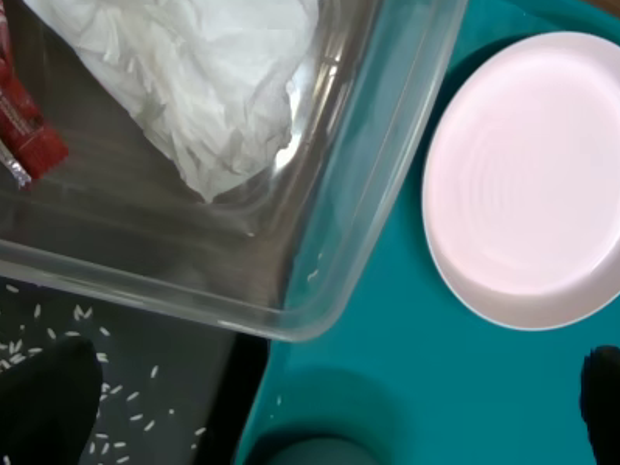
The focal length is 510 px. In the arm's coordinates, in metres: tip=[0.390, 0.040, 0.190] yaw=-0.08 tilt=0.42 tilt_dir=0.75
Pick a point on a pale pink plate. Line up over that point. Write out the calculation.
Pale pink plate: pixel (547, 198)
Spot straight below the gripper: (242, 196)
Gap right in the image: about 0.200 m
Gap up in the image: about -0.010 m
Image right, in the arm's axes = (cos(yaw), sin(yaw)) = (cos(-0.08), sin(-0.08)) = (0.997, -0.080)
Image up, in the arm's axes = (-sin(yaw), cos(yaw)) = (0.080, 0.997)
Move = gap right * image right + gap up * image up = 0.200 * (0.997, -0.080) + (-0.010) * (0.080, 0.997) = (0.199, -0.026) m
Target = tip + move = (0.390, 0.040) + (0.199, -0.026) = (0.589, 0.014) m
Length of the move = sqrt(0.199^2 + (-0.026)^2) = 0.201 m
Lined up already (within 0.02 m)? 0.201 >= 0.02, so no
